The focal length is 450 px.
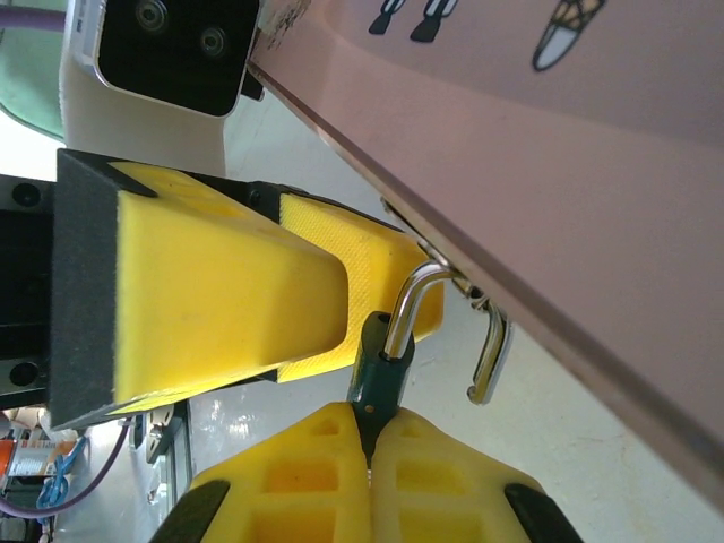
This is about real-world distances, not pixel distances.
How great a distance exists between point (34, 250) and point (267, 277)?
0.252 feet

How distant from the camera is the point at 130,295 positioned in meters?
0.065

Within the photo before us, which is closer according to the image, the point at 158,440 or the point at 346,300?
the point at 346,300

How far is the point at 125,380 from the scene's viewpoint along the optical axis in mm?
66

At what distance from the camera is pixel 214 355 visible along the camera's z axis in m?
0.070

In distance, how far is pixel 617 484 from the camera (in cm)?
10.0

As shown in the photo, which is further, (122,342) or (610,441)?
(610,441)

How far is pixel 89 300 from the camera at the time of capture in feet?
0.233

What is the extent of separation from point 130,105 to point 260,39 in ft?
0.149

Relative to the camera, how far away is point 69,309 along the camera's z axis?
76mm

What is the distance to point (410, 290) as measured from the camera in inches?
3.27

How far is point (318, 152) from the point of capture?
11.36 inches

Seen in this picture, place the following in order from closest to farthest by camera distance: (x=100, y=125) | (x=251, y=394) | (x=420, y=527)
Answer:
(x=420, y=527) < (x=100, y=125) < (x=251, y=394)

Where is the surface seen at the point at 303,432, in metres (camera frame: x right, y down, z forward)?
(-0.010, 0.028, 0.078)

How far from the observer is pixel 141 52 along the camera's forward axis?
12.2 cm

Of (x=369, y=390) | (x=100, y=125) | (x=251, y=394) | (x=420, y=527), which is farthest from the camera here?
(x=251, y=394)

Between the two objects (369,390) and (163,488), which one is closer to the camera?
(369,390)

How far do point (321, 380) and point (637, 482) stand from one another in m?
0.140

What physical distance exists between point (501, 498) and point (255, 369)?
4.2 centimetres

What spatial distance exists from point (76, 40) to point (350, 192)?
0.139 metres

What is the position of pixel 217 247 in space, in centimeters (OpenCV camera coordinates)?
(-2.2, -0.4, 6.9)

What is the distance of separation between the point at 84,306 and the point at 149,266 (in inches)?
0.66

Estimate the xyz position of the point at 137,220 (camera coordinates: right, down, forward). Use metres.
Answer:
(-0.033, -0.008, 0.065)
